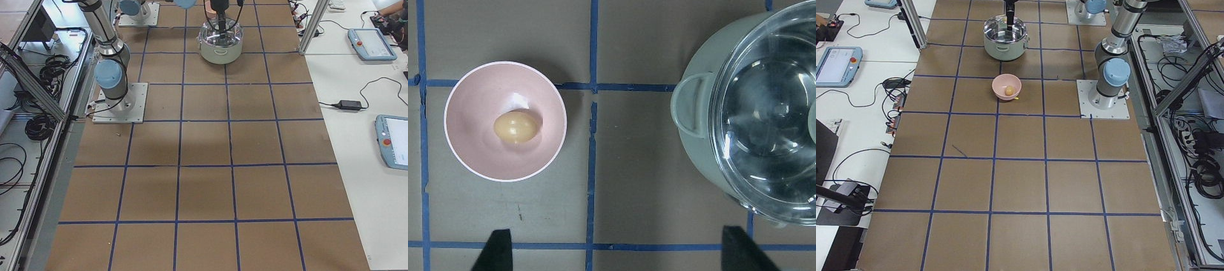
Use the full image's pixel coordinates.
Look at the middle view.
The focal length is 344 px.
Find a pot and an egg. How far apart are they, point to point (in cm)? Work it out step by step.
Pot: at (697, 114), depth: about 37.7 cm
Egg: at (516, 128), depth: about 44.8 cm
Gap across the image: about 21.4 cm
Depth gap = 44.8 - 37.7 = 7.1 cm
Distance = sqrt(gap across the image^2 + depth gap^2) = sqrt(21.4^2 + 7.1^2) = 22.5 cm
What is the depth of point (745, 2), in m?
0.48
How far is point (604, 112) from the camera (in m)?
0.49
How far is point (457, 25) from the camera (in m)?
0.47
